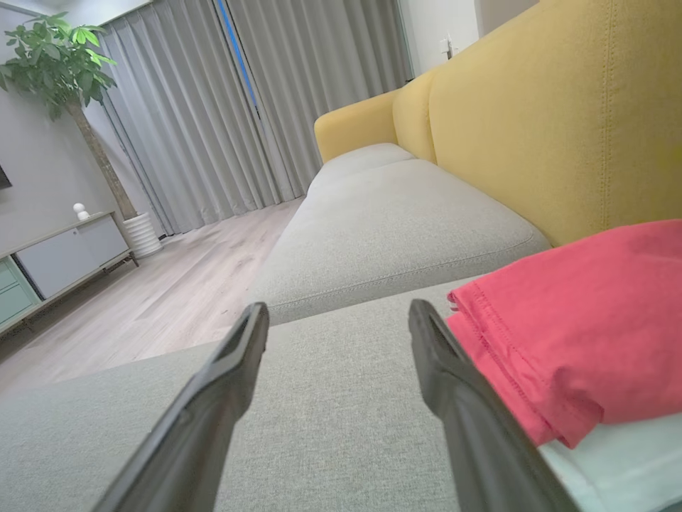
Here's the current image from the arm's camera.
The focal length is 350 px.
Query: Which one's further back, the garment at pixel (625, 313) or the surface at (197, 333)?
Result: the surface at (197, 333)
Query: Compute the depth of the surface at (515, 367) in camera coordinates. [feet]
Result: 0.6 ft
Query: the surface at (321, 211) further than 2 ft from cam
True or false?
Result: true
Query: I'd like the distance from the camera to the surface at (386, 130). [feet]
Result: 8.6 ft
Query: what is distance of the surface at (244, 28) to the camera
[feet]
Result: 10.6 ft
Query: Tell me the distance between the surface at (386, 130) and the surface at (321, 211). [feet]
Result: 6.1 ft
